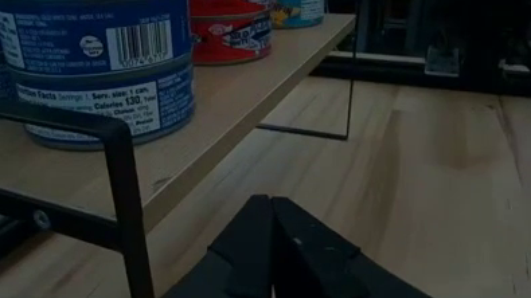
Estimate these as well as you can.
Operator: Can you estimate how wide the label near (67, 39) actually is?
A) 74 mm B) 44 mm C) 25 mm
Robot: C
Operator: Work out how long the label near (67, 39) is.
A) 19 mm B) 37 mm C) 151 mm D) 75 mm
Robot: D
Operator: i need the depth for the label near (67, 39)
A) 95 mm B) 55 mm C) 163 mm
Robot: C
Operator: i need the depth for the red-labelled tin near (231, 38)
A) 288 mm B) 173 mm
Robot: A
